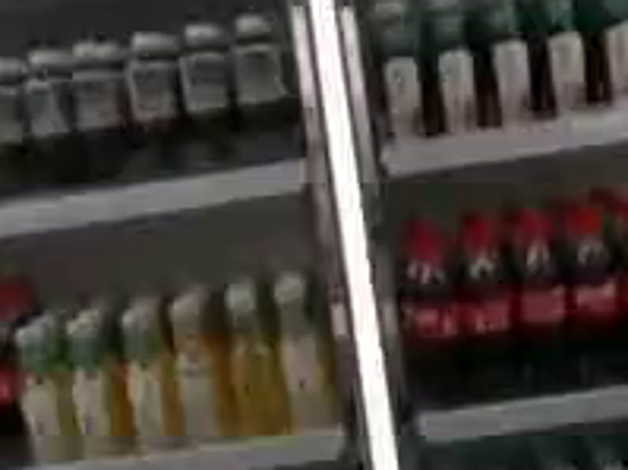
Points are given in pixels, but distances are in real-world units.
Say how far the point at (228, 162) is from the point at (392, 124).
Roughly 0.24 meters.

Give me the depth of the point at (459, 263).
Roughly 1.42 meters.

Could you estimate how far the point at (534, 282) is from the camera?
Roughly 1.39 meters.

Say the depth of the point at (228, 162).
Roughly 1.48 meters.

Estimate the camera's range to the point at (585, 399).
Roughly 1.31 meters.

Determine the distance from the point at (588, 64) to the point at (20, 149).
Roughly 0.79 meters.

